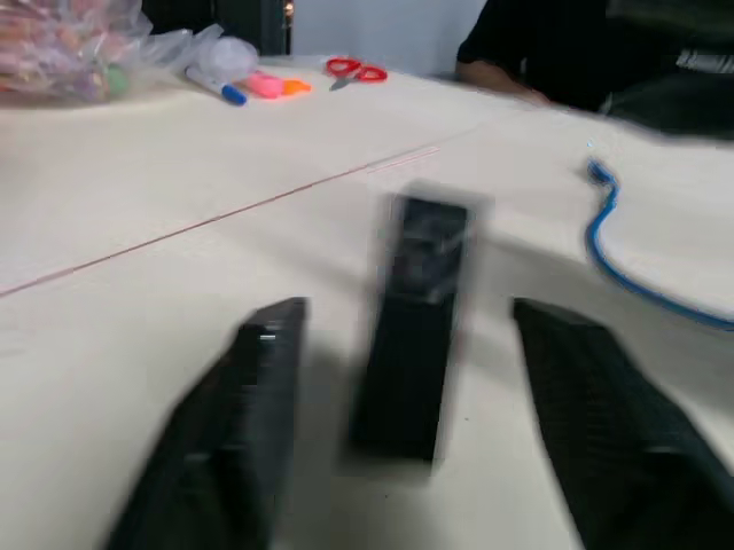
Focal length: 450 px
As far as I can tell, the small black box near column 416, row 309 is 9.0 centimetres from the camera.
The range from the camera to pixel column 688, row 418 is 6.4 centimetres.
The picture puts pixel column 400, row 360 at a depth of 8.6 centimetres.
